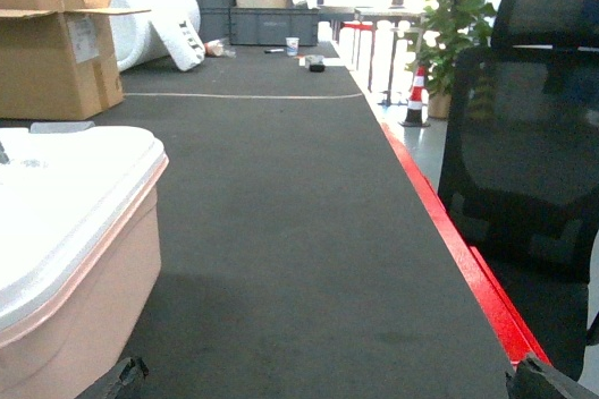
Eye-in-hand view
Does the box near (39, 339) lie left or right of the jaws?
left

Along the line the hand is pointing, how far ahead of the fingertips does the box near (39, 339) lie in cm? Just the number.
12.0

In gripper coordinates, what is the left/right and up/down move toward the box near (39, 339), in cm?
14.7 to the left, then 9.0 down

